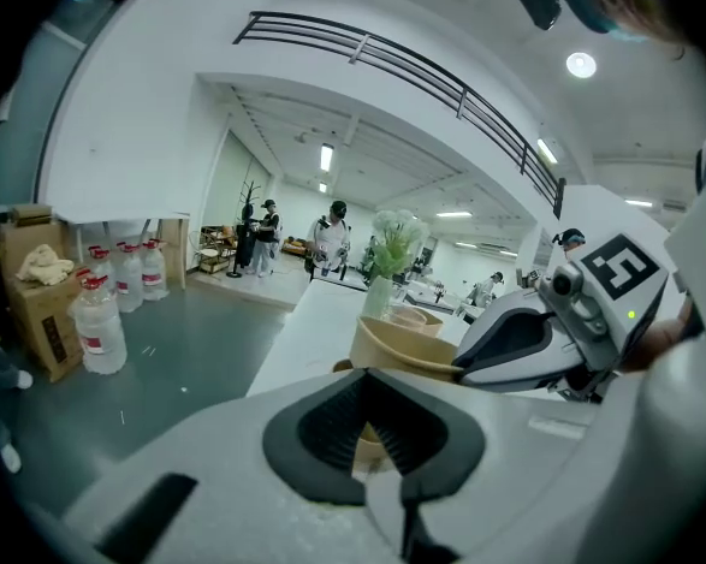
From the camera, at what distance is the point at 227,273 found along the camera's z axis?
2.987 m

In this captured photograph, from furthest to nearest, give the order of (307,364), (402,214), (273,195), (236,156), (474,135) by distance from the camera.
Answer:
(273,195) → (236,156) → (474,135) → (402,214) → (307,364)

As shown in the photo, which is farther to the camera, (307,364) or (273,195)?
(273,195)

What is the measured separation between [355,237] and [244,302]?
3.741 meters

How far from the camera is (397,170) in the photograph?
323.7cm

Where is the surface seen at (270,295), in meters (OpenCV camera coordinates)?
(-1.267, 0.202, 2.641)

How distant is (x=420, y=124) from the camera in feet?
5.290

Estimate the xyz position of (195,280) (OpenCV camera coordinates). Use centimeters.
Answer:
(-229.3, -1.6, 218.4)

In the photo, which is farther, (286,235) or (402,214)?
(286,235)

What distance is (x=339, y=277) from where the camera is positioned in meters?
2.020

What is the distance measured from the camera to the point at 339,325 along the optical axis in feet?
1.325

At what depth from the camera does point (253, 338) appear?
1519 millimetres

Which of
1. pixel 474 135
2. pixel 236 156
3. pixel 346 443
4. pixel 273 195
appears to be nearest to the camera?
pixel 346 443

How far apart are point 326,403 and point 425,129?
2.545m

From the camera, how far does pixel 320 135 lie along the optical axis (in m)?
2.708

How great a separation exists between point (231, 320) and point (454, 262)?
16.718ft

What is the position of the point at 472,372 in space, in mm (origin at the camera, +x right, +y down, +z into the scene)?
(92, 71, 116)

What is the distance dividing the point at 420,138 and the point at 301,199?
3.979 metres

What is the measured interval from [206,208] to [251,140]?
179.7 centimetres

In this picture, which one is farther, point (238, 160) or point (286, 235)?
point (286, 235)

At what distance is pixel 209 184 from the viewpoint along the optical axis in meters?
2.383

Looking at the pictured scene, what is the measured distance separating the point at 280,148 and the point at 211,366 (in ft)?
14.870

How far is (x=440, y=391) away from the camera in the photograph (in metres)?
0.069
